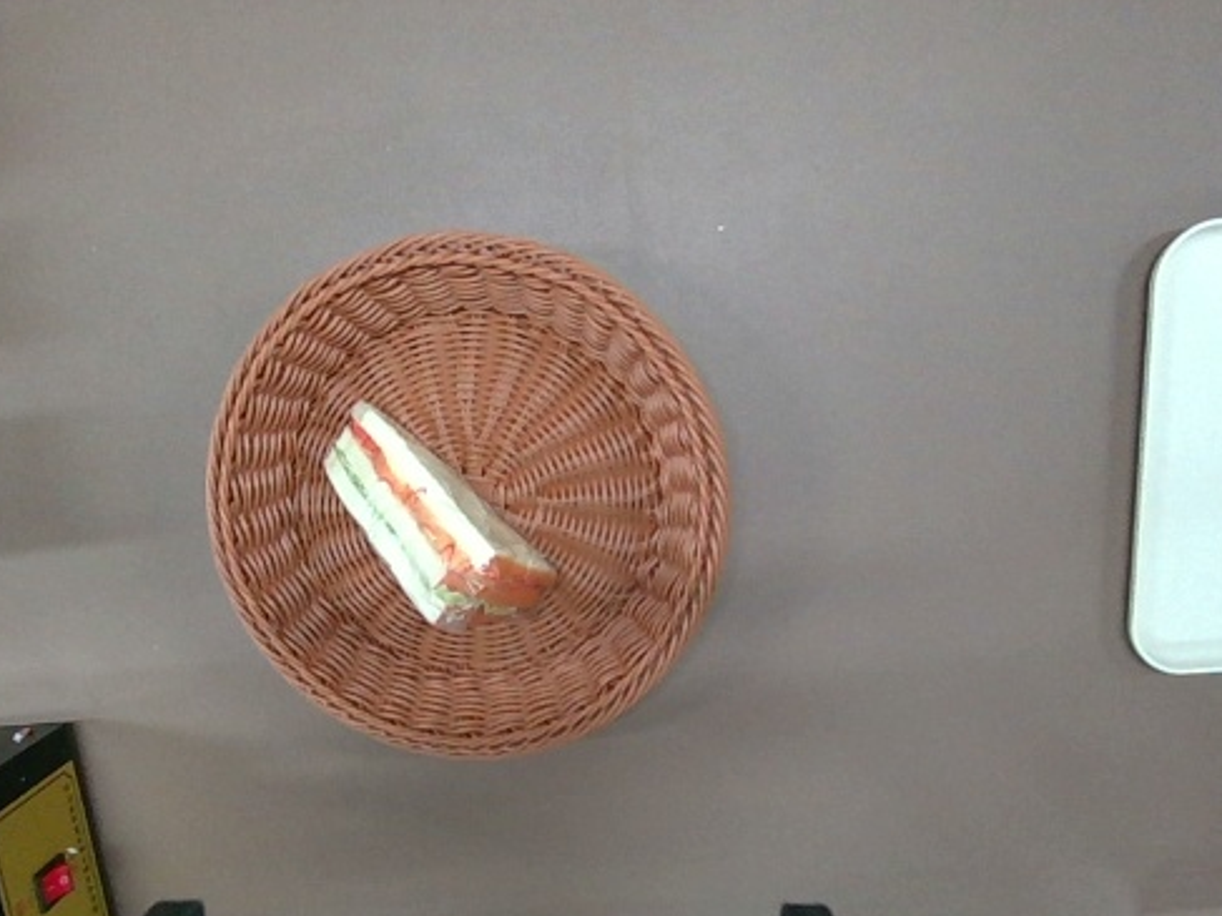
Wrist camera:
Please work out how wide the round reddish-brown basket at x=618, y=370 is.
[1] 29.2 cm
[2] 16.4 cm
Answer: 1
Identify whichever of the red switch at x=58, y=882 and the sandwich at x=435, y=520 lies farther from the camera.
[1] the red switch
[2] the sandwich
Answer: 1
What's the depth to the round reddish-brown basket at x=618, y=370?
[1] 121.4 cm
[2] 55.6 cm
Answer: 2
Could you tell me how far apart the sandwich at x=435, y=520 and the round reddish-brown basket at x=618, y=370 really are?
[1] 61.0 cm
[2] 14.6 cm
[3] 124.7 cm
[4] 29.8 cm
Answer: 2
